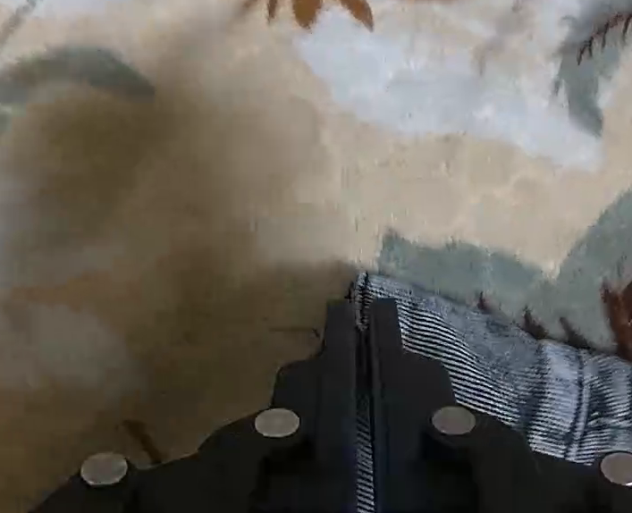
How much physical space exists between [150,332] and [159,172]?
1.65 inches

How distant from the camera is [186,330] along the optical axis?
131 millimetres

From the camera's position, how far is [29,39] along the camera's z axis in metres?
0.16

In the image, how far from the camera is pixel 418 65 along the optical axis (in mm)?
164

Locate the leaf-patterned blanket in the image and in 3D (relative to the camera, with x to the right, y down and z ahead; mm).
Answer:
(444,59), at (41, -63, 166)

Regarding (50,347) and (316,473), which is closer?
(316,473)

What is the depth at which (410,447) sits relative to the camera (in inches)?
3.17

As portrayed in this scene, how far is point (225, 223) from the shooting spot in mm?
139

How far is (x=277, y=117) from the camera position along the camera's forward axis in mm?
151

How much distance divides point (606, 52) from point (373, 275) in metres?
0.13

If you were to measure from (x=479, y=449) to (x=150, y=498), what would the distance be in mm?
46

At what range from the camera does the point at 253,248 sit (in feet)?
0.46

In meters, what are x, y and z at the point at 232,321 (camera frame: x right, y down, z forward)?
(-0.020, 0.016, 0.134)

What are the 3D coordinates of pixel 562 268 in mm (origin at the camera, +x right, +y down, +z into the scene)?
(70, 5, 146)

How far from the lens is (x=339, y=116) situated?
0.506 ft

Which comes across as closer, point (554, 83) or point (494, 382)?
point (494, 382)

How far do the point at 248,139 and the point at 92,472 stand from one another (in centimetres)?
10.0

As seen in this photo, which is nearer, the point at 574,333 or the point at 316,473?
the point at 316,473
